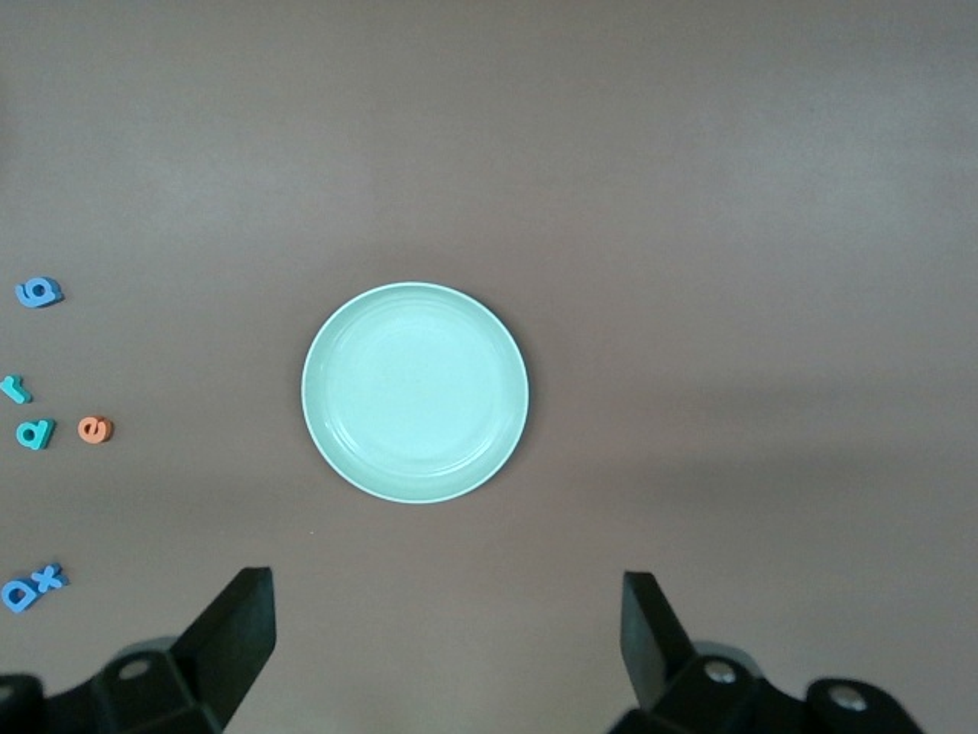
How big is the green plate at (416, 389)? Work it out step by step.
True size ≈ 19.7 cm
Opposite edges: (303, 392), (527, 392)
Size in pixels = 527 − 303 = 224 px
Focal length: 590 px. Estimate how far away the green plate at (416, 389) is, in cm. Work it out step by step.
Distance from the camera = focal length × true size ÷ size in pixels = 590 × 19.7 ÷ 224 = 51.9 cm
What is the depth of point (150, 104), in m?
0.502
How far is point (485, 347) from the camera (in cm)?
52.2
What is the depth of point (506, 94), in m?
0.495
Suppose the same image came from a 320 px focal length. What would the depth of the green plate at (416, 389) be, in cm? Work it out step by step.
Distance from the camera = focal length × true size ÷ size in pixels = 320 × 19.7 ÷ 224 = 28.1 cm
